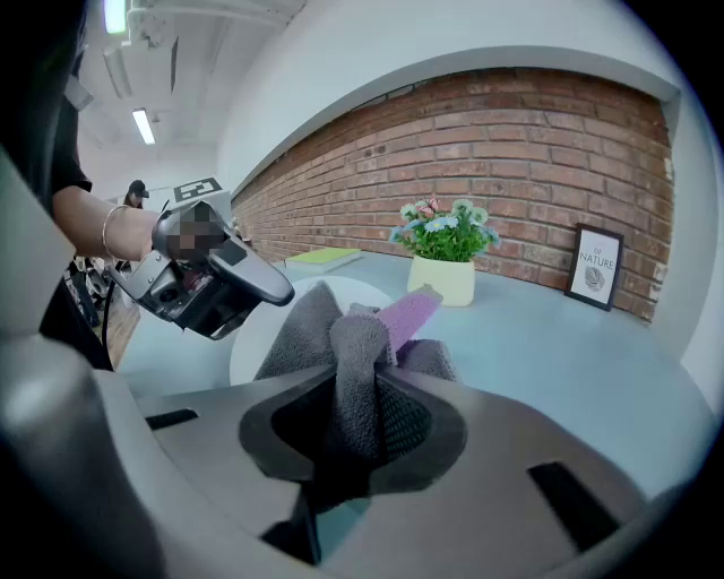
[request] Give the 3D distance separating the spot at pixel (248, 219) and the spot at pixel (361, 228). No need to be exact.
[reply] 2052 millimetres
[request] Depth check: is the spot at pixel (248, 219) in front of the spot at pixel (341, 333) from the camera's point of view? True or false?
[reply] false
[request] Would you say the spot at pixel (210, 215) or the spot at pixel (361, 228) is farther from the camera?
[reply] the spot at pixel (361, 228)
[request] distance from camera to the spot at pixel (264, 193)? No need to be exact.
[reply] 1495 millimetres
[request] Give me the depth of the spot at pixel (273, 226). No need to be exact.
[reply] 1491 millimetres
